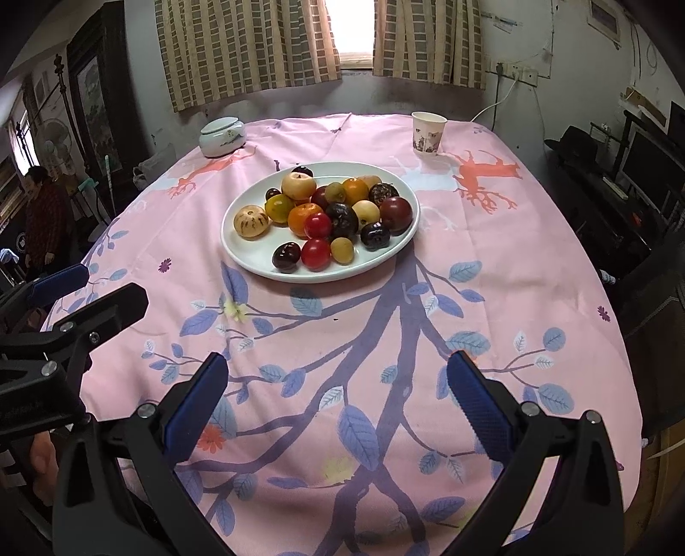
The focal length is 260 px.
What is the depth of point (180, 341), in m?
0.24
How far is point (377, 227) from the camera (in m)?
0.29
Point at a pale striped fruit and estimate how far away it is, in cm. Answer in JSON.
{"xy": [251, 220], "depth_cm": 30.8}
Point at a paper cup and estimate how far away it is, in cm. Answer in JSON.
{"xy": [428, 134], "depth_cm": 43.6}
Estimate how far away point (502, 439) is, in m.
0.06
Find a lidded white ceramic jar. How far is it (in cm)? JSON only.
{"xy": [222, 137], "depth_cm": 55.4}
